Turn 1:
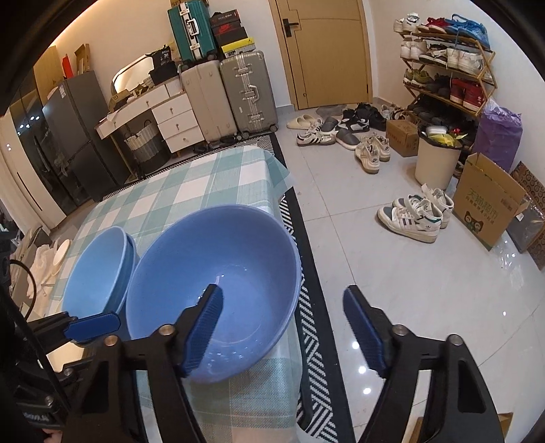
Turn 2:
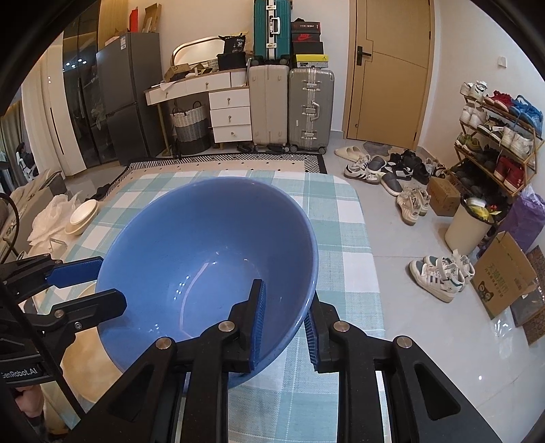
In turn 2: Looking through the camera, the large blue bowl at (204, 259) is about 20.6 centimetres away.
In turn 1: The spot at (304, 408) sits 49.0 centimetres from the camera.
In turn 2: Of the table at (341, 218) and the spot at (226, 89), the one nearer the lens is the table at (341, 218).
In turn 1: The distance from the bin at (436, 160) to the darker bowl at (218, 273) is 115.3 centimetres.
